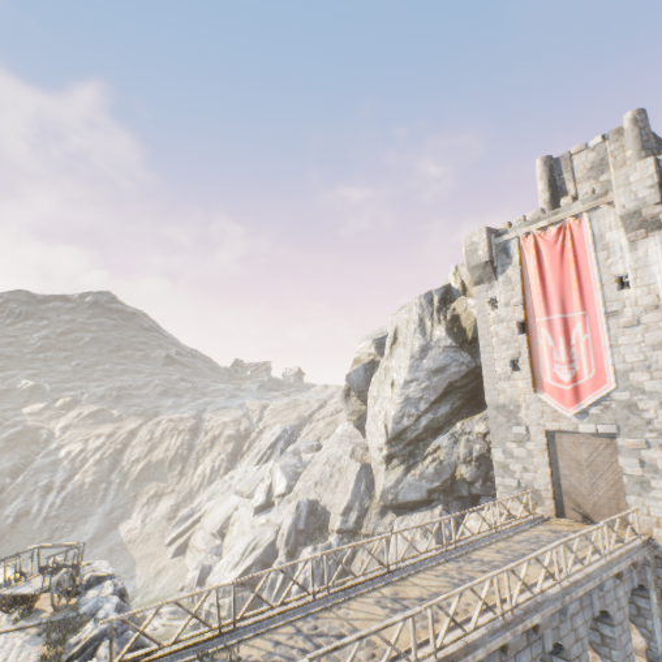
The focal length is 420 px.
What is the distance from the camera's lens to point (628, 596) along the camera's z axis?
49.3 feet

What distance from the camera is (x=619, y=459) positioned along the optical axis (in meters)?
17.3

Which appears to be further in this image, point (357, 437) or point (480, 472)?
point (357, 437)

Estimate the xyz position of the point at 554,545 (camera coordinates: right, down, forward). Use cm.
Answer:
(678, 654, 1270)

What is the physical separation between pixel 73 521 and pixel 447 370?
43540 mm

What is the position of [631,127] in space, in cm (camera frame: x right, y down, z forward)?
(1546, -1045, 2194)

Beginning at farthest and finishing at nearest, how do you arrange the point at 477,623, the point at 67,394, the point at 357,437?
the point at 67,394
the point at 357,437
the point at 477,623

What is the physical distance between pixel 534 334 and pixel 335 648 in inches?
668

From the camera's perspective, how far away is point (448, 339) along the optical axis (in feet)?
85.6

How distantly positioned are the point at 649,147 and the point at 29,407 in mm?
85339

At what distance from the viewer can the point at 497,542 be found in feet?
54.5

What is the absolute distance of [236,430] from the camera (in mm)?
62798

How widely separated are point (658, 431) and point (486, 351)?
26.7 feet

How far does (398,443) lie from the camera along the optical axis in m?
27.2

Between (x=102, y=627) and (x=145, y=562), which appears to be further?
(x=145, y=562)

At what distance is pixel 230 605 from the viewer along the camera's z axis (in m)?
26.1

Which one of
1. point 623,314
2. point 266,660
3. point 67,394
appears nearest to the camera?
point 266,660

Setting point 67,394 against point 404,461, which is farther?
point 67,394

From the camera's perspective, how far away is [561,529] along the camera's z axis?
17770 millimetres

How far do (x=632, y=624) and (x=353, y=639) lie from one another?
14710 mm

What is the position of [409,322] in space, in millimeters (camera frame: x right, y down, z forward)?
(5546, -528, 29529)

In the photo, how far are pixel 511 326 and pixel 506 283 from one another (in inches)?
89.9

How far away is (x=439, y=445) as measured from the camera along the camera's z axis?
2555cm
